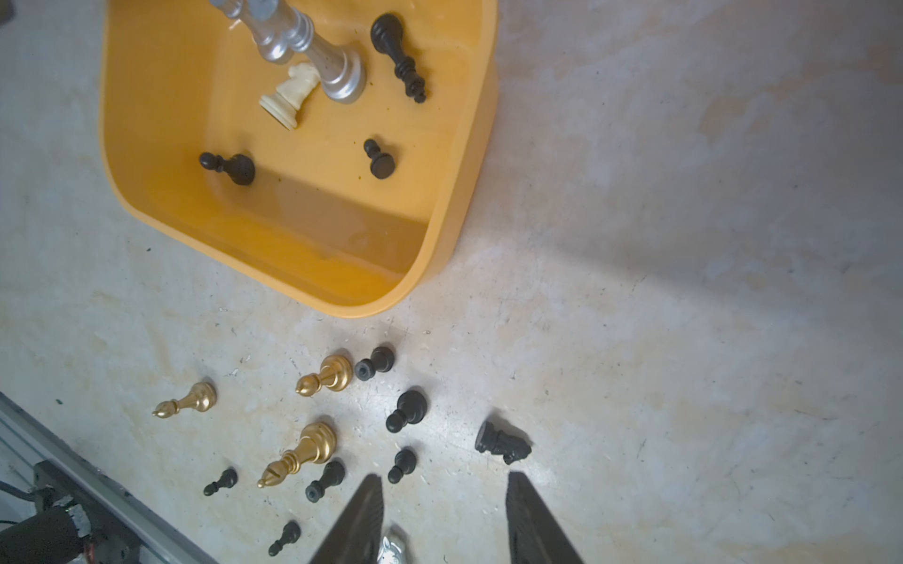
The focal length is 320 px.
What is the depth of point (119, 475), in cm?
35.7
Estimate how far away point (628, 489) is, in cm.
17.7
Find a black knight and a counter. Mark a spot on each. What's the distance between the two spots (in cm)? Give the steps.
Black knight: pixel (504, 442), depth ≈ 18.9 cm
Counter: pixel (684, 340), depth ≈ 16.1 cm
Offset in the image plane ≈ 10.5 cm
Depth offset = 18.9 - 16.1 = 2.8 cm
Total distance = sqrt(offset in the image plane^2 + depth offset^2) = sqrt(10.5^2 + 2.8^2) = 10.9 cm
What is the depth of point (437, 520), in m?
0.221
